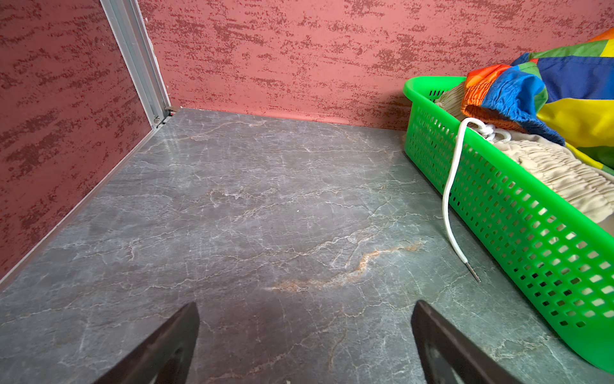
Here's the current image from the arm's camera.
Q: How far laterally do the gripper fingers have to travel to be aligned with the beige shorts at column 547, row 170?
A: Roughly 21.8 cm to the right for the beige shorts at column 547, row 170.
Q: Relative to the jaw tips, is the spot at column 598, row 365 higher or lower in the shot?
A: The spot at column 598, row 365 is lower in the shot.
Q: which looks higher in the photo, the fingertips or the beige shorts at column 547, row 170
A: In the photo, the beige shorts at column 547, row 170 appears higher than the fingertips.
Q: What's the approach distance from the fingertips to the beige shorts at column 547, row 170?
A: About 11.4 cm, forward only.
